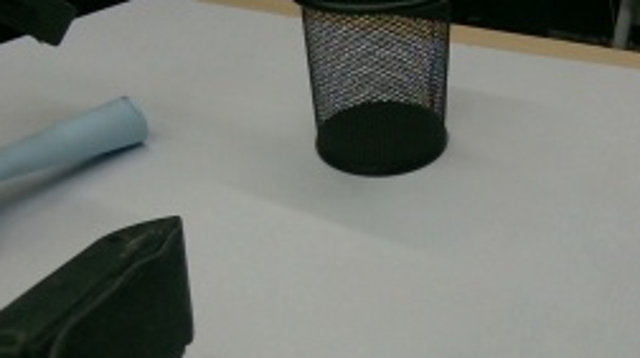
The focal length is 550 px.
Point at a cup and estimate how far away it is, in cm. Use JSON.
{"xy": [377, 59], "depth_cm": 28.0}
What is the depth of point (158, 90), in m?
0.425
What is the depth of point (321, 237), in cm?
28.0
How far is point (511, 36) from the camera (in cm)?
55.1
